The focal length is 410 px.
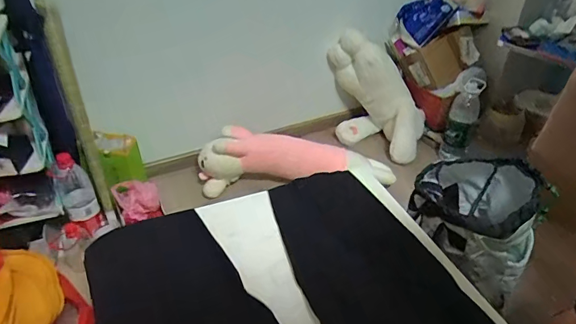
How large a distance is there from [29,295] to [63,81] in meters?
0.695

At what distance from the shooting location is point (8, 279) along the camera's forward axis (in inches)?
28.85

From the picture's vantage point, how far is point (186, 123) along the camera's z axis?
4.556 feet

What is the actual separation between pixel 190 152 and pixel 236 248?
966mm

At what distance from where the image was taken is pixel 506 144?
170.7 cm

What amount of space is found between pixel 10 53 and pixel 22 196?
14.73 inches

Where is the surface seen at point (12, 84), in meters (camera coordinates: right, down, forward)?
(-0.676, -0.190, 1.001)

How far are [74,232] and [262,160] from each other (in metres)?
0.615

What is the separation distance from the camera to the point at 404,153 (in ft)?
5.382

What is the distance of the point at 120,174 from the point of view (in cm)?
130.2

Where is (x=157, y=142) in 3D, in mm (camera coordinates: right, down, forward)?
(-456, -69, 1427)

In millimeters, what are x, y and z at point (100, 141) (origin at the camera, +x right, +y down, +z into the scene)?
(-628, -67, 1365)

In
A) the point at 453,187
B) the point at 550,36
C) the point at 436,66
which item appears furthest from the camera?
the point at 436,66

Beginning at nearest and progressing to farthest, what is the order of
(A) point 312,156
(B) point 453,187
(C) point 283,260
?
(C) point 283,260 < (B) point 453,187 < (A) point 312,156

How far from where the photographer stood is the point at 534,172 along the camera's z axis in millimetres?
880

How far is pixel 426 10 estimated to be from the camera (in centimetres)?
164.4

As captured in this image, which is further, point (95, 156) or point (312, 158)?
point (312, 158)

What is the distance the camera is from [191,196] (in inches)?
59.29

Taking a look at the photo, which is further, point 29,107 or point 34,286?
point 29,107

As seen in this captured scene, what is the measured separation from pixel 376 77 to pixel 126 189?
3.382 feet

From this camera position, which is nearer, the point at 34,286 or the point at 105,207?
the point at 34,286

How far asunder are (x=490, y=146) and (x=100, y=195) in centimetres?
150.5

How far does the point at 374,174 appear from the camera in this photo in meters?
1.513
